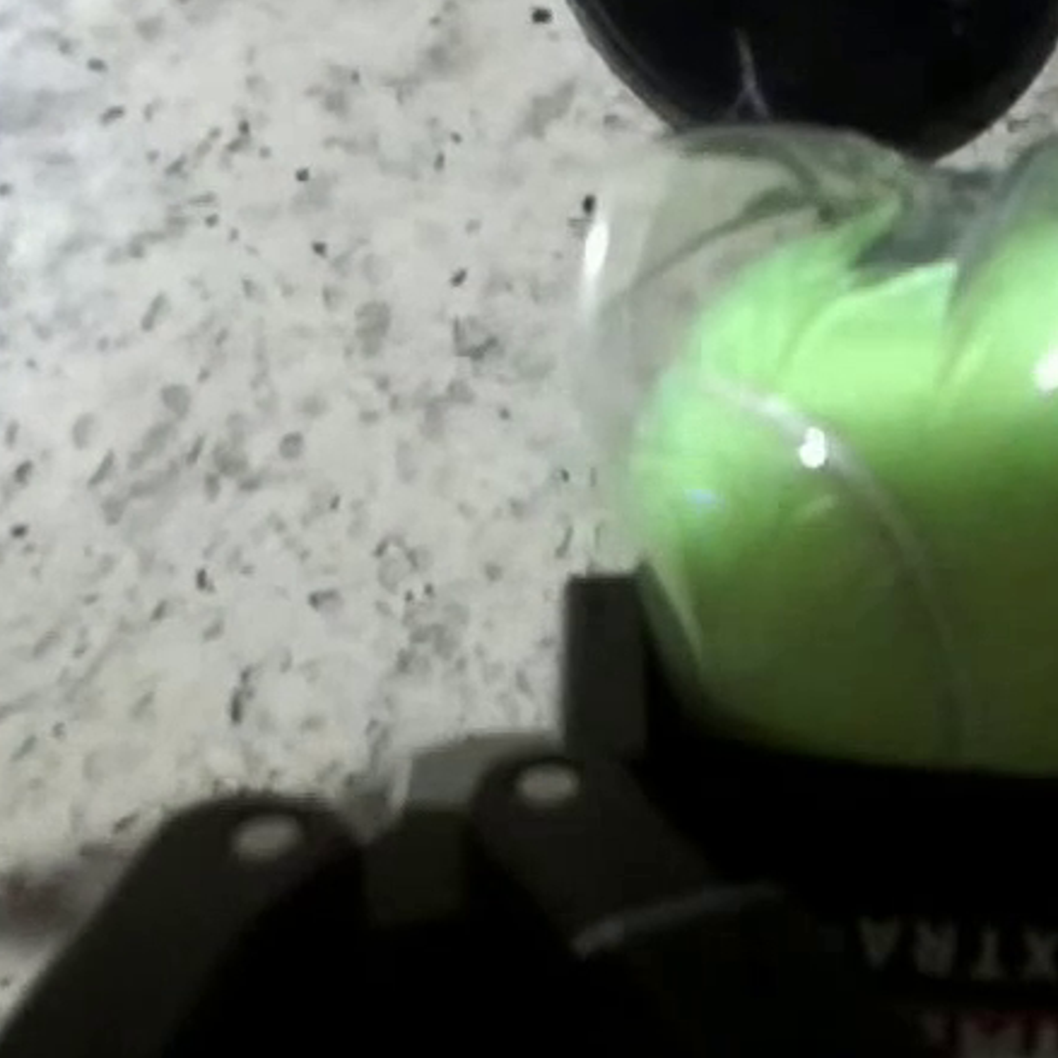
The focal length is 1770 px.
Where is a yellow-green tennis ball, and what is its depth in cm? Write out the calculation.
Position in the image: (982, 478)
Endpoints: (992, 249), (992, 767)
Apparent size = 767 - 249 = 518 px
True size ~ 4.4 cm
Distance from the camera = focal length * true size / apparent size = 1770 * 4.4 / 518 = 15.0 cm
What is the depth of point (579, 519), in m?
0.243
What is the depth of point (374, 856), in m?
0.123
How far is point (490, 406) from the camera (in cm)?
23.9
